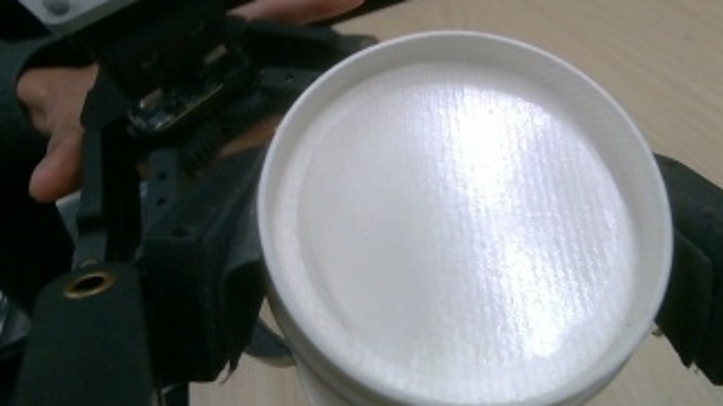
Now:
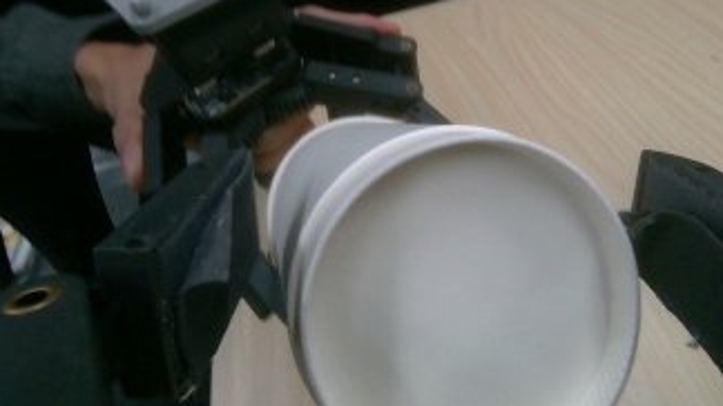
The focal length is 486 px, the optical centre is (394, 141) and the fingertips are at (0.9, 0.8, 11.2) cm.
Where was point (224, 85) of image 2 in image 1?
[171, 97]
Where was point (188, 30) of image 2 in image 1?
[117, 30]
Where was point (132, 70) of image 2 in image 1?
[74, 90]
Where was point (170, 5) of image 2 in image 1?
[91, 1]
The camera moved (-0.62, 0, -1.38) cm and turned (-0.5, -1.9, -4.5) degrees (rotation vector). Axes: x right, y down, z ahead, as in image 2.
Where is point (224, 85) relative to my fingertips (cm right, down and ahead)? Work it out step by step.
In image 1: (171, 97)
Lens distortion: small
With the camera's turn undone = (171, 97) rotated by (0.5, 1.9, 4.5) degrees = (194, 77)
Parallax in x = 194 − 224 = -30 px
Pixels from centre = 194 − 394 = -200 px
Depth = (focal length × move right − pixels from centre × move ahead) / parallax = (486 × (-0.62) − (-200) × (-1.38)) / (-30) = (-301.32 − 276) / (-30) = -577.32 / (-30) = 19.2 cm
Right of the camera = (x − centre x) × depth / focal length = (224 − 394) × 19.2 / 486 = -6.7 cm
Down from the camera = (y − centre y) × depth / focal length = (85 − 141) × 19.2 / 486 = -2.2 cm
Offset = (right, down, depth) − fingertips = (-6.7, -2.2, 19.2) − (0.9, 0.8, 11.2) = (-7.6, -3.0, 8.0) cm
Would the fingertips close on that exact spot? no
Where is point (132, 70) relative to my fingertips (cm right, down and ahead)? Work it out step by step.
In image 1: (74, 90)
Lens distortion: small
With the camera's turn undone = (74, 90) rotated by (0.5, 1.9, 4.5) degrees = (101, 63)
Parallax in x = 101 − 132 = -31 px
Pixels from centre = 101 − 394 = -293 px
Depth = (focal length × move right − pixels from centre × move ahead) / parallax = (486 × (-0.62) − (-293) × (-1.38)) / (-31) = (-301.32 − 404.34) / (-31) = -705.66 / (-31) = 22.8 cm
Right of the camera = (x − centre x) × depth / focal length = (132 − 394) × 22.8 / 486 = -12.3 cm
Down from the camera = (y − centre y) × depth / focal length = (70 − 141) × 22.8 / 486 = -3.3 cm
Offset = (right, down, depth) − fingertips = (-12.3, -3.3, 22.8) − (0.9, 0.8, 11.2) = (-13.2, -4.1, 11.6) cm
Would the fingertips close on that exact spot? no
